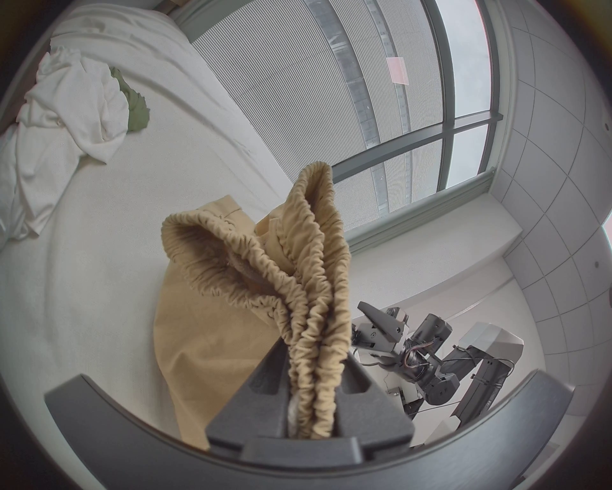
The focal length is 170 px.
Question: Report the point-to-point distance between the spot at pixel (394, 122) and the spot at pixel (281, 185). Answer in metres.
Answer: A straight line from the spot at pixel (394, 122) to the spot at pixel (281, 185) would be 1.2 m long.

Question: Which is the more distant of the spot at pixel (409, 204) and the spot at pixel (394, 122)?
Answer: Between the spot at pixel (409, 204) and the spot at pixel (394, 122), the more distant from the lens is the spot at pixel (409, 204).

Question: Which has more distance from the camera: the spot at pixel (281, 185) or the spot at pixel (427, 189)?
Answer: Between the spot at pixel (427, 189) and the spot at pixel (281, 185), the one lying at greater depth is the spot at pixel (427, 189).

